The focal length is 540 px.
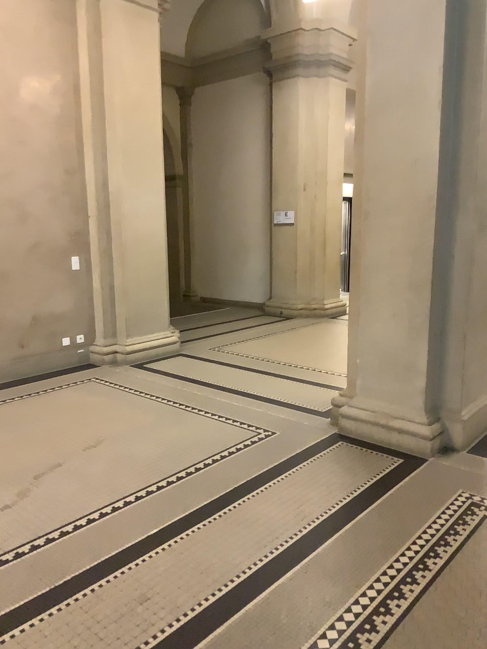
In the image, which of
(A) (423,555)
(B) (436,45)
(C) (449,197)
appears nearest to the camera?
(A) (423,555)

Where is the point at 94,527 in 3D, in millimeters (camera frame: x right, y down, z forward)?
(-777, 1098, 2809)

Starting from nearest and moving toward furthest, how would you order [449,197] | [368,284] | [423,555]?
1. [423,555]
2. [449,197]
3. [368,284]

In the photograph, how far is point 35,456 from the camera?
12.0ft

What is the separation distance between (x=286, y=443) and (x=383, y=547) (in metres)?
1.35

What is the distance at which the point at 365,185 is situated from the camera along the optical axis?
3773 mm

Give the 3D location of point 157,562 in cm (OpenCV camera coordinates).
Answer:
(-40, 114, 250)

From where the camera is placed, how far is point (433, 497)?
120 inches

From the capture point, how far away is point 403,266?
368cm

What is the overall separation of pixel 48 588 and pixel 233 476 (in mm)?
1307

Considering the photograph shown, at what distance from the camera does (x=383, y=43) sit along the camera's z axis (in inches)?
141

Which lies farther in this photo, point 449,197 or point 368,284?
point 368,284

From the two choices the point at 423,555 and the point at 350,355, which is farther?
the point at 350,355

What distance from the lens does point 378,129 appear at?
3.66 metres

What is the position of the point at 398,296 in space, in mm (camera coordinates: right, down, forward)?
(1081, -144, 3729)

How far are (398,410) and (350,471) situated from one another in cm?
69

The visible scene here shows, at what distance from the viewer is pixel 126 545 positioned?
8.67 feet

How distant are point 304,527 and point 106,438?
1796mm

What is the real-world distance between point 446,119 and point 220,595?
121 inches

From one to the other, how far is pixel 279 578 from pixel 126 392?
2.91 m

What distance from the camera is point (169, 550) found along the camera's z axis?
8.54 ft

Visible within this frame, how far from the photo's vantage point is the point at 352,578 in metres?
2.37

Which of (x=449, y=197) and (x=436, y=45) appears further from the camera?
(x=449, y=197)
